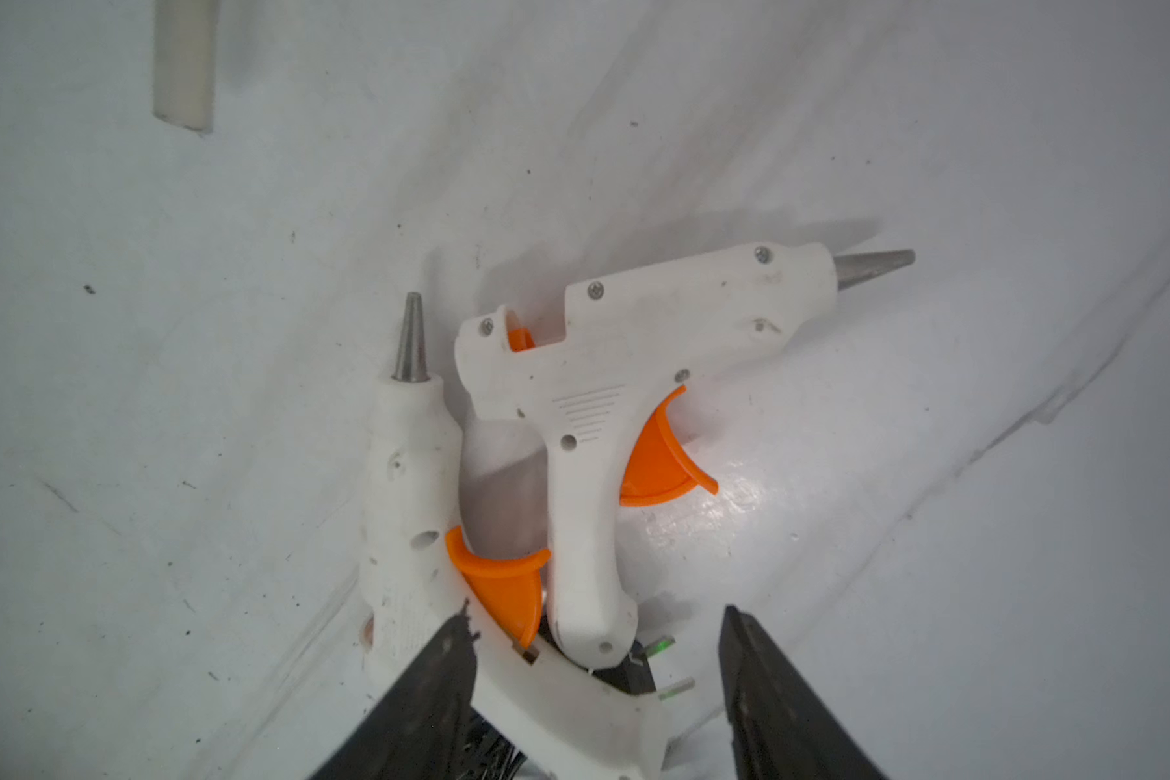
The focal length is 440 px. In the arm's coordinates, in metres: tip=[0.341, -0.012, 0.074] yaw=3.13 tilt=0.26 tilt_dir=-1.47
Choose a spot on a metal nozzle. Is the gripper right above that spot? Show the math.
Metal nozzle: pixel (411, 359)
Where the gripper would land: (606, 545)
Error right in the picture ≈ -0.058 m
Error up in the picture ≈ 0.051 m
Picture right, in the arm's axes = (cos(yaw), sin(yaw)) = (cos(3.13), sin(3.13)) = (-1.000, 0.012)
Picture up, in the arm's axes = (-sin(yaw), cos(yaw)) = (-0.012, -1.000)
Move = error right × picture right + error up × picture up = -0.058 × (-1.000, 0.012) + 0.051 × (-0.012, -1.000) = (0.057, -0.052) m
Goal = tip + move = (0.341, -0.012) + (0.057, -0.052) = (0.398, -0.064) m
Length of the move = √(0.057² + (-0.052)²) = 0.077 m
Lined up (within 0.02 m)? 0.077 ≥ 0.02, so no
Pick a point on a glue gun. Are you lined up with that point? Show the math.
Glue gun: pixel (675, 320)
Where the gripper would land: (606, 545)
Error right in the picture ≈ 0.017 m
Error up in the picture ≈ 0.062 m
Picture right, in the arm's axes = (cos(yaw), sin(yaw)) = (cos(3.13), sin(3.13)) = (-1.000, 0.012)
Picture up, in the arm's axes = (-sin(yaw), cos(yaw)) = (-0.012, -1.000)
Move = error right × picture right + error up × picture up = 0.017 × (-1.000, 0.012) + 0.062 × (-0.012, -1.000) = (-0.018, -0.062) m
Goal = tip + move = (0.341, -0.012) + (-0.018, -0.062) = (0.323, -0.074) m
Length of the move = √((-0.018)² + (-0.062)²) = 0.065 m
Lined up (within 0.02 m)? 0.065 ≥ 0.02, so no
